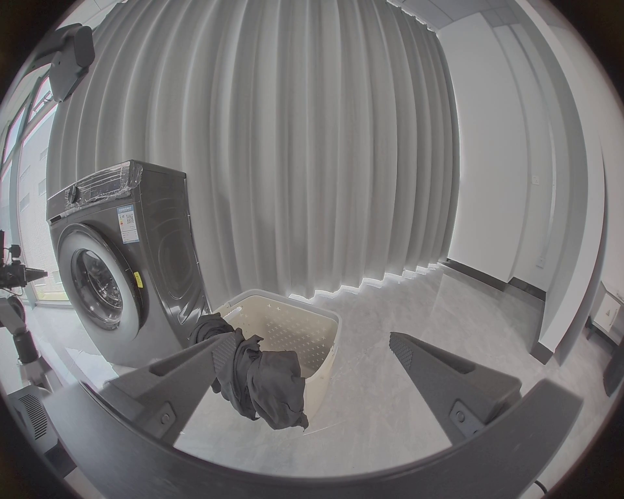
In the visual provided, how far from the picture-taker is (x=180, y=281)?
1.911 ft

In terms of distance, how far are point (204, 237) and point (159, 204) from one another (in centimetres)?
36.4

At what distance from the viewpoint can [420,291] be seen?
3.880 ft

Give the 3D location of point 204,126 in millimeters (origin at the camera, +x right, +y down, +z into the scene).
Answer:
(-546, -625, 645)

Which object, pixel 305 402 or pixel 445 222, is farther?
pixel 445 222

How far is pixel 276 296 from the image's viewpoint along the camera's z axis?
58.5cm

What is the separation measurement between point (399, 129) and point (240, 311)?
4.851 ft

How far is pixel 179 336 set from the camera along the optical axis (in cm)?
48.9

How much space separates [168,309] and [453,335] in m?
1.347

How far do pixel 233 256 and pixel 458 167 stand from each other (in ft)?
7.046

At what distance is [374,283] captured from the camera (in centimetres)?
133.3

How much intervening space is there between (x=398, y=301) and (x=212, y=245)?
48.78 inches

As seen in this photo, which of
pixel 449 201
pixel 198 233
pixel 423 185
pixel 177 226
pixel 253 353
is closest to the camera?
pixel 253 353

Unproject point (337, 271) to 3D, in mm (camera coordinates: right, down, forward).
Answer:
(172, 154, 1144)

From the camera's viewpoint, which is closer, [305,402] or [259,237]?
[305,402]

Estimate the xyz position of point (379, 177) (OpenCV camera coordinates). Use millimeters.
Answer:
(459, -494, 1062)

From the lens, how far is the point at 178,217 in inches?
23.86

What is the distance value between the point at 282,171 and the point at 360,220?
57.7cm

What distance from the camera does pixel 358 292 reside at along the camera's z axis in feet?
4.030

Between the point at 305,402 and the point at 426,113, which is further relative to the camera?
the point at 426,113

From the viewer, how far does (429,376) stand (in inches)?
2.38

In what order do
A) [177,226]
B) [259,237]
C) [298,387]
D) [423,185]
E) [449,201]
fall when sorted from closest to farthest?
[298,387]
[177,226]
[259,237]
[423,185]
[449,201]

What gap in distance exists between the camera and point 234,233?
82.4 cm
